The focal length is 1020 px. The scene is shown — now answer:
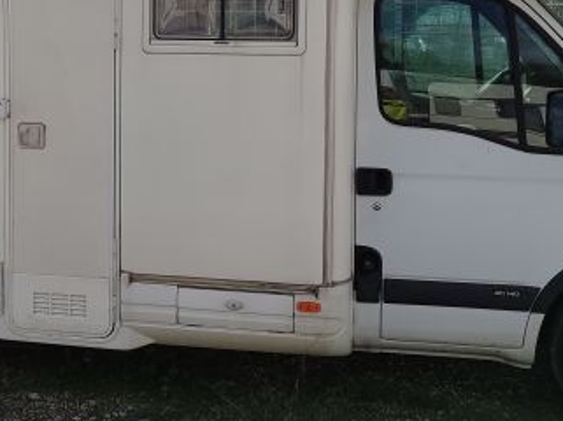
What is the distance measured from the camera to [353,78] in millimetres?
4632

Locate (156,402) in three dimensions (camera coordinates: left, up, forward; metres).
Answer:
(0.63, -0.95, 5.20)

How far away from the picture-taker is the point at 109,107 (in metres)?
4.63

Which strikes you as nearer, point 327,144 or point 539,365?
point 327,144

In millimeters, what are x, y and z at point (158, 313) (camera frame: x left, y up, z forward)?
(570, -472, 4787)

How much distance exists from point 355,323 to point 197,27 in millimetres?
1537

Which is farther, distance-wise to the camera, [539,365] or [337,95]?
[539,365]

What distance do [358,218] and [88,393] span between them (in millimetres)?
1674

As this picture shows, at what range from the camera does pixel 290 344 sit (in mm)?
4783

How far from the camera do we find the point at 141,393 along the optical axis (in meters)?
5.30

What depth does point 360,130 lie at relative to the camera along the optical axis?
474cm

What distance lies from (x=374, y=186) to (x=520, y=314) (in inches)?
33.7

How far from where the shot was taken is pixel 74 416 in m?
4.99

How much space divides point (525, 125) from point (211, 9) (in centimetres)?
150

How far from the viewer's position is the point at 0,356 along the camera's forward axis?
5709 mm

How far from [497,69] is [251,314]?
1576 mm

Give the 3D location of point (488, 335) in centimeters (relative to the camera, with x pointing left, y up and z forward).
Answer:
(-92, -55, 487)

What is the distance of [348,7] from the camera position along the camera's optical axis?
4.53m

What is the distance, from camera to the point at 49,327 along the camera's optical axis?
4861mm

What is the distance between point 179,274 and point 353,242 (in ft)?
2.63
